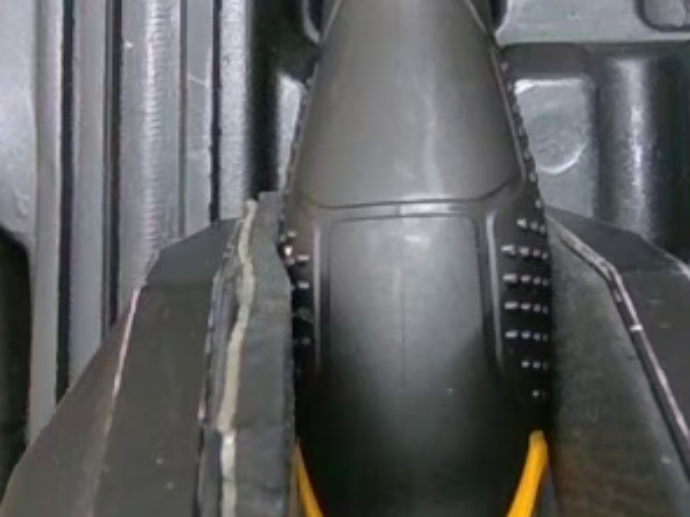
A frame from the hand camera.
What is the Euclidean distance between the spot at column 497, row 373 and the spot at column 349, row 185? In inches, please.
0.8
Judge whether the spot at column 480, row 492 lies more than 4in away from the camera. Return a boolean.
False
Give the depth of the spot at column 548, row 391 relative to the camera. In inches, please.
3.2
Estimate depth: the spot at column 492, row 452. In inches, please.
3.1
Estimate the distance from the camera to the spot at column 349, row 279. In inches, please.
3.1
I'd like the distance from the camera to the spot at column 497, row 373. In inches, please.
3.1
